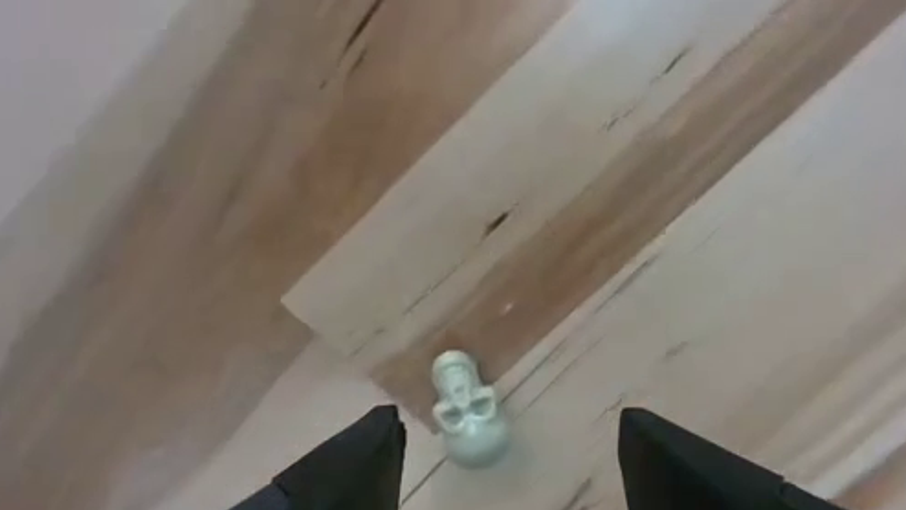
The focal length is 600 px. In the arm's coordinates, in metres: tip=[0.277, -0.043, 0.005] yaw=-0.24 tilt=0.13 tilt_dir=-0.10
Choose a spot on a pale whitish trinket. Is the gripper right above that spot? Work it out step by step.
Pale whitish trinket: at (466, 411)
Going straight down, the gripper lands at: (502, 398)
Gap right in the image ≈ -0.008 m
Gap up in the image ≈ -0.002 m
Image right, in the arm's axes = (cos(yaw), sin(yaw)) = (cos(-0.24), sin(-0.24)) = (0.971, -0.238)
Image up, in the arm's axes = (-sin(yaw), cos(yaw)) = (0.238, 0.971)
Move = gap right × image right + gap up × image up = -0.008 × (0.971, -0.238) + (-0.002) × (0.238, 0.971) = (-0.008, 0.000) m
New position = tip + move = (0.277, -0.043) + (-0.008, 0.000) = (0.269, -0.043) m
Distance to move = √((-0.008)² + 0.000²) = 0.008 m
Lined up (within 0.02 m)? 0.008 < 0.02, so yes
